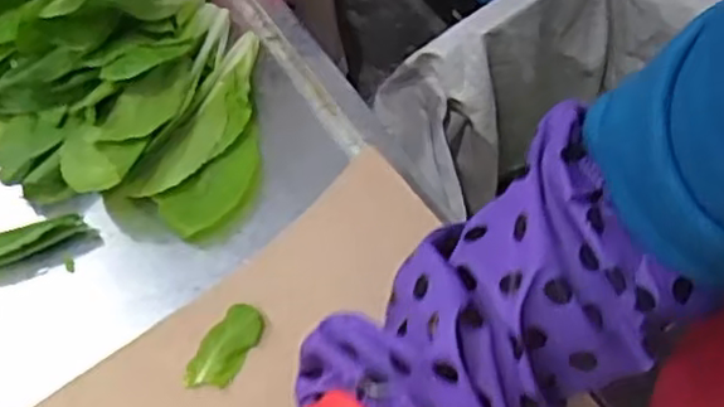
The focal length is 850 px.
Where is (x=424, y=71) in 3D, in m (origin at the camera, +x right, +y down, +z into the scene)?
(0.069, -0.145, 0.918)

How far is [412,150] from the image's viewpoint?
881 millimetres

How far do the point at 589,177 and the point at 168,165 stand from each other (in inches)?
12.16

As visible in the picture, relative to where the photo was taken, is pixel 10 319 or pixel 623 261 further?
pixel 10 319

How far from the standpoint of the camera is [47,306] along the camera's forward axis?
0.565m

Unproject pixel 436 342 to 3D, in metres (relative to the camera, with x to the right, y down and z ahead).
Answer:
(0.032, 0.059, 0.362)

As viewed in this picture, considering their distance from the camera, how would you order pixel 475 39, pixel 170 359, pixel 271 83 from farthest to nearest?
1. pixel 475 39
2. pixel 271 83
3. pixel 170 359

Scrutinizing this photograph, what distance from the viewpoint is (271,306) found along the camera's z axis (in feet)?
1.765

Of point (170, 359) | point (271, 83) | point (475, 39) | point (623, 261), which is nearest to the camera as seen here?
point (623, 261)

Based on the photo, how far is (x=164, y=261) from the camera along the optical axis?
1.889 ft

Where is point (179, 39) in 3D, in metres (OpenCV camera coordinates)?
(-0.126, -0.113, 0.590)

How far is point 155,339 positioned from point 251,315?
0.206 ft

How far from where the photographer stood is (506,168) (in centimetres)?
120.6

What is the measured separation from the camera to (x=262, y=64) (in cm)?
62.2

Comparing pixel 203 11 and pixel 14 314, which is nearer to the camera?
pixel 14 314

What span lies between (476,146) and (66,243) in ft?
1.741

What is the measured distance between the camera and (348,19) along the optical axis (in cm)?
165.7

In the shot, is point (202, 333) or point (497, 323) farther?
point (202, 333)

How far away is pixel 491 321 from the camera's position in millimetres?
363

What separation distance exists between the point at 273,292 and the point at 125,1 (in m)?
0.212

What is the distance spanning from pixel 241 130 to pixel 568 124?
273 millimetres

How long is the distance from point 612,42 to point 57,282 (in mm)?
724

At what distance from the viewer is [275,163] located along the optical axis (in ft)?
1.960
